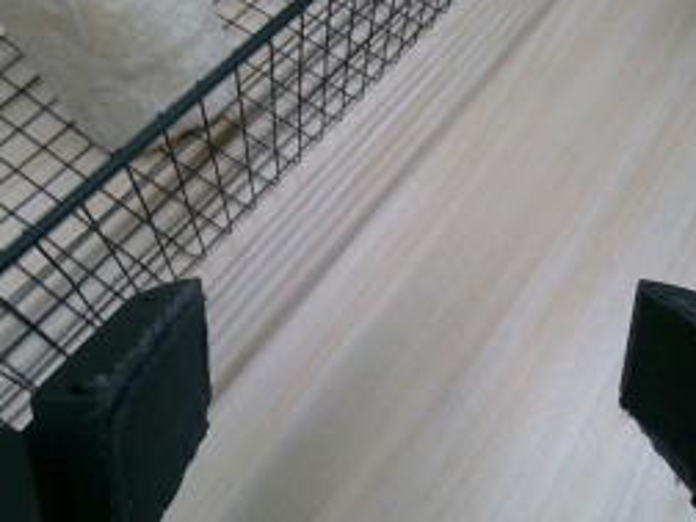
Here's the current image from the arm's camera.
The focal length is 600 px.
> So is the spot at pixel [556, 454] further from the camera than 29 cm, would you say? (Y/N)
N
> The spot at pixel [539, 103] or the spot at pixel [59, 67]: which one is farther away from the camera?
The spot at pixel [539, 103], I'd say.
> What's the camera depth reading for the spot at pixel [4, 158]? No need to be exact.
About 22 cm.
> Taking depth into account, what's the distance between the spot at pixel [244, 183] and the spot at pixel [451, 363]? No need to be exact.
Around 10 cm, point to point.
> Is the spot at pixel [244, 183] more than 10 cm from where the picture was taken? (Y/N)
Y
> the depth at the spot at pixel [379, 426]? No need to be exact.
Around 19 cm.
